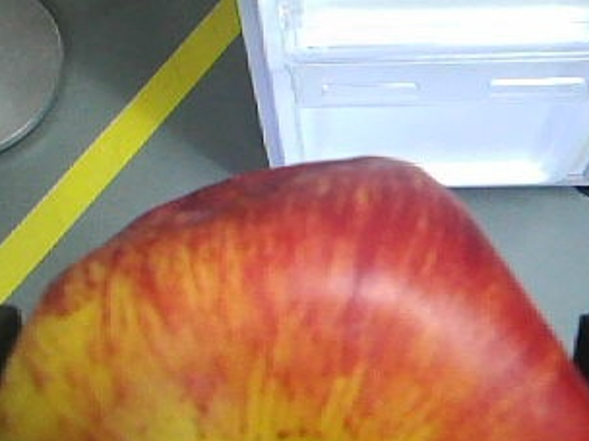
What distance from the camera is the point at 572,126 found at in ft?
3.193

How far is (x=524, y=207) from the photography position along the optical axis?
1171 millimetres

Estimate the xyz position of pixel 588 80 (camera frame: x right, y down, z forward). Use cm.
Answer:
(23.5, -11.3, 75.9)

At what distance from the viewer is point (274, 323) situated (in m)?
0.091

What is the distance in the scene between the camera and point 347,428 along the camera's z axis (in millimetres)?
91

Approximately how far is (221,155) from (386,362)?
1.142 metres

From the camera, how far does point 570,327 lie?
1116mm

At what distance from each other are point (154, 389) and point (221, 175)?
113.1 centimetres

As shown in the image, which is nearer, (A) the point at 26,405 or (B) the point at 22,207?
(A) the point at 26,405

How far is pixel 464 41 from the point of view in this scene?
30.19 inches

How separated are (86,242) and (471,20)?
0.610 m

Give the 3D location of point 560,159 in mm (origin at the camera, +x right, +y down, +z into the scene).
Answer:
(293, -68, 1047)

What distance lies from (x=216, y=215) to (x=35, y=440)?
0.090ft

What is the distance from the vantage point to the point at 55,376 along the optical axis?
92mm

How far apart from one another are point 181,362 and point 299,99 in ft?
2.394

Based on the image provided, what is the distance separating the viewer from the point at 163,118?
49.33 inches

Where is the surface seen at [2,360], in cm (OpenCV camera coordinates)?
(-3.1, 1.5, 10.3)

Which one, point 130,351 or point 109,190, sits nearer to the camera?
point 130,351

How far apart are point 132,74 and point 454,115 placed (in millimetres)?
510

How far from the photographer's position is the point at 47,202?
3.997 ft

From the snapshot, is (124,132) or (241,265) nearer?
(241,265)
